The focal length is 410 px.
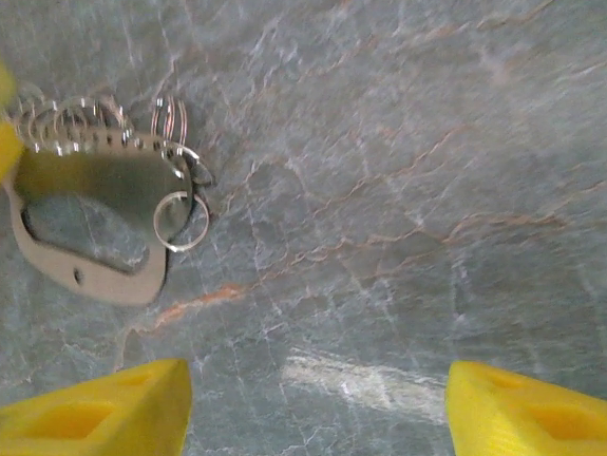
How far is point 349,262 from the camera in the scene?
13.7 cm

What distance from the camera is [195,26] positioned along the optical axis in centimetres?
16.0

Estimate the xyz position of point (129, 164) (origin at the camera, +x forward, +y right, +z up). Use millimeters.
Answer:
(185, -77, 28)

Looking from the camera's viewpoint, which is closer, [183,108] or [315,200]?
[315,200]

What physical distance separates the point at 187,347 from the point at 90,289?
6.8 centimetres

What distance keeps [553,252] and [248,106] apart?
0.110 m

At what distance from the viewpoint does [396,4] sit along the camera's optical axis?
12.1 centimetres

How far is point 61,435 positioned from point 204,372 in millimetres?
105

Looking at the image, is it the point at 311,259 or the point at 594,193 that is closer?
the point at 594,193

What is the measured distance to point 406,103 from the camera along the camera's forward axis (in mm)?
122

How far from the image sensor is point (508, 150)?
11.0 cm

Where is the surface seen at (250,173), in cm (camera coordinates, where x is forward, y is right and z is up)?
(15.4, -1.9, 2.0)

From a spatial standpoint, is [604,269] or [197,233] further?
[197,233]

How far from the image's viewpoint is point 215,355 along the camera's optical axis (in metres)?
0.171

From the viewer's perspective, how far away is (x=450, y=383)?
0.295 feet

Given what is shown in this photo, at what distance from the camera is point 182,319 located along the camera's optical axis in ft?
0.586

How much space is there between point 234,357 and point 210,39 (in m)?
0.124
